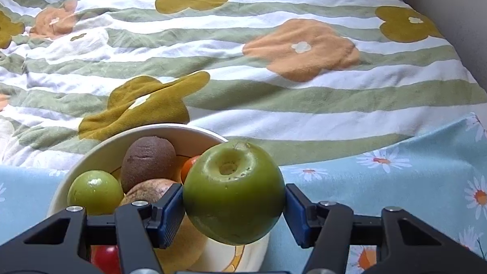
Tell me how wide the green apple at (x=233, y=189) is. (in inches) 1.7
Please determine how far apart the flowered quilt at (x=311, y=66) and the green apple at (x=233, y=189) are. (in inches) 23.3
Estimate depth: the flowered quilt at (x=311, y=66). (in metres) 0.660
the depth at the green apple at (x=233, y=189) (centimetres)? 11.6
